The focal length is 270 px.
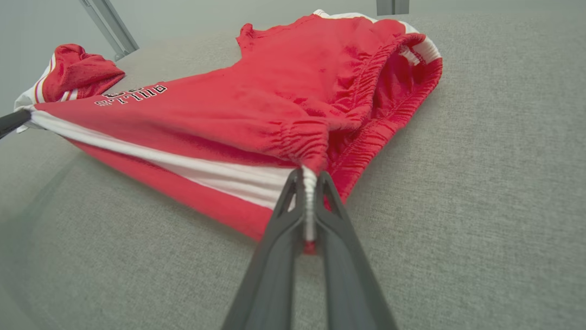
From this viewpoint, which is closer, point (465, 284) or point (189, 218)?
point (465, 284)

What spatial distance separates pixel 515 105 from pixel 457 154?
6.2 centimetres

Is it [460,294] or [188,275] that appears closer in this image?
[460,294]

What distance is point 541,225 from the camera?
0.129 meters

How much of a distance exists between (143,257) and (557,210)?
0.821 feet

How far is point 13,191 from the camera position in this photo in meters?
0.311

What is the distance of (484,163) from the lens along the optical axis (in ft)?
0.518

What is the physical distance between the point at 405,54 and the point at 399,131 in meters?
0.058

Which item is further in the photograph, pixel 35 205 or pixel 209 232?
pixel 35 205

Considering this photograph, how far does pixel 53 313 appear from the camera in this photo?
0.627 feet

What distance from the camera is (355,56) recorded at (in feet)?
0.633

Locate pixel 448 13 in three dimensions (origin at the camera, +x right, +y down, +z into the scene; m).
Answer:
(0.189, -0.183, 0.312)

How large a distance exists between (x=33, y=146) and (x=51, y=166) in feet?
0.307

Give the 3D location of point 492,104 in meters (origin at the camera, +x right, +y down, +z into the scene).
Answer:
(0.143, -0.043, 0.185)

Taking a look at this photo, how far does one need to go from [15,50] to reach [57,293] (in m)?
0.999

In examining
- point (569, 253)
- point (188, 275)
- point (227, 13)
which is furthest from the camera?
point (227, 13)

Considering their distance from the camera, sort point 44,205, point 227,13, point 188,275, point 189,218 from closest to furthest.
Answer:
point 188,275
point 189,218
point 44,205
point 227,13

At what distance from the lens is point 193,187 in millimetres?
162

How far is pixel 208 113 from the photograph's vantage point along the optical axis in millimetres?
167

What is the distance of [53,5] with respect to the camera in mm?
836

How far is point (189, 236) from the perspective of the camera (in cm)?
18.8

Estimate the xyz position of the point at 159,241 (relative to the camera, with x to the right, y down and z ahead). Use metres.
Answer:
(-0.095, 0.054, 0.194)

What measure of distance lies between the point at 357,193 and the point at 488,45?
0.200 metres
